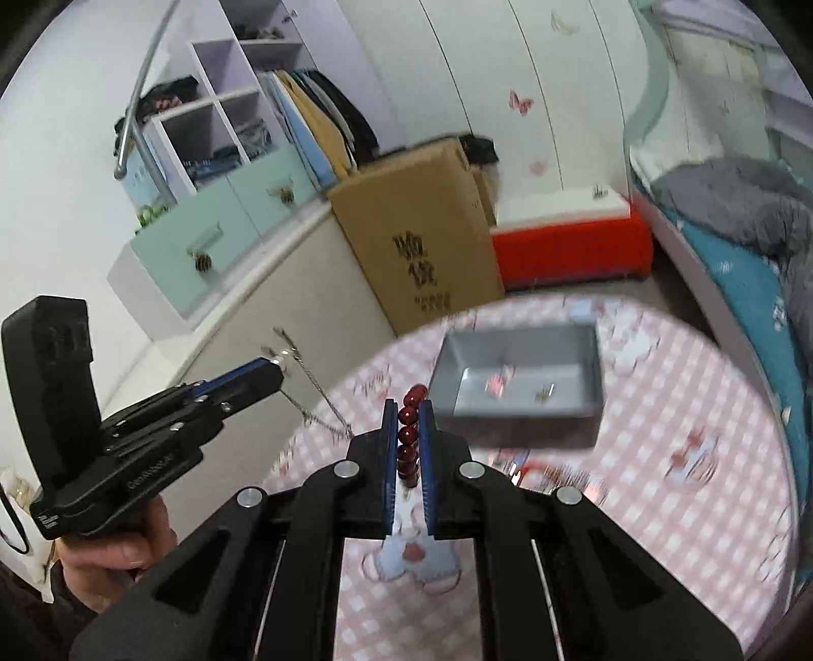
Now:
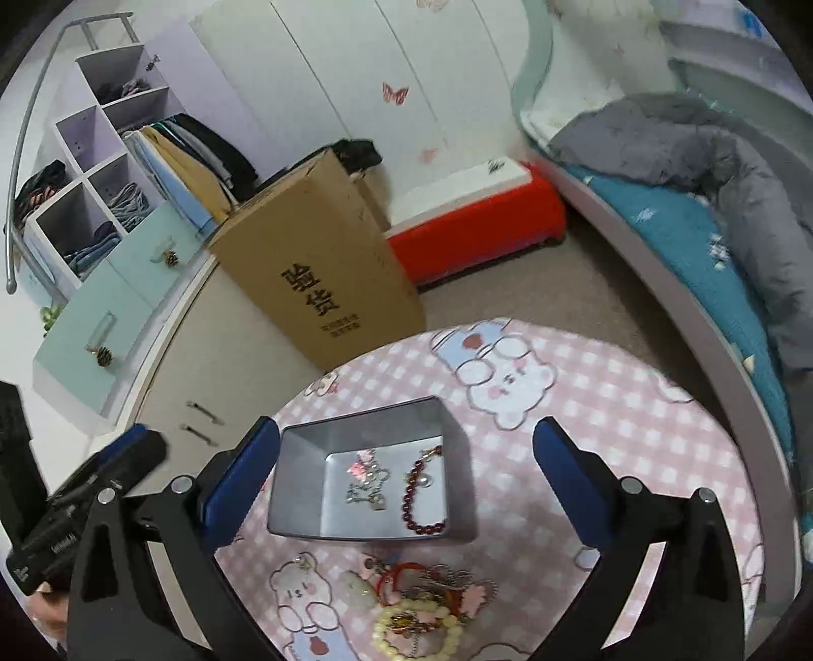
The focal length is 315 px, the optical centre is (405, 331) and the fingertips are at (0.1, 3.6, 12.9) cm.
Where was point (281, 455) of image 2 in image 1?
[443, 351]
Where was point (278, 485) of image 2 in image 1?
[438, 371]
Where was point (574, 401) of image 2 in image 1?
[670, 362]
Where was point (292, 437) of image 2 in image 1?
[452, 340]
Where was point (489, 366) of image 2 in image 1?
[610, 325]
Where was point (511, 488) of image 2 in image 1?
[622, 414]
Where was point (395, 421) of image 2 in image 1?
[544, 341]
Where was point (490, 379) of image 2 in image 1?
[610, 334]
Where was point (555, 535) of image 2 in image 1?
[652, 454]
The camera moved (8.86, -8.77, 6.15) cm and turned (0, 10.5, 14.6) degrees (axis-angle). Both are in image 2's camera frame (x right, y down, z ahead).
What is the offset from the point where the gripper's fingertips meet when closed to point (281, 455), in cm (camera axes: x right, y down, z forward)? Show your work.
In image 1: (443, 351)
Lens distortion: too large to triangulate
Depth ≈ 23.3 cm
Right of the camera ≈ -10.3 cm
Down from the camera ≈ 10.3 cm
Offset = (right, down, depth) − fingertips = (-10.3, 10.3, 23.3) − (0.1, 3.6, 12.9) = (-10.4, 6.7, 10.4) cm
Would the fingertips close on that exact spot? no
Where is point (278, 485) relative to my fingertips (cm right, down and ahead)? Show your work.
In image 1: (438, 371)
Lens distortion: too large to triangulate
Depth ≈ 21.6 cm
Right of the camera ≈ -10.2 cm
Down from the camera ≈ 12.4 cm
Offset = (right, down, depth) − fingertips = (-10.2, 12.4, 21.6) − (0.1, 3.6, 12.9) = (-10.3, 8.8, 8.7) cm
Would the fingertips close on that exact spot? no
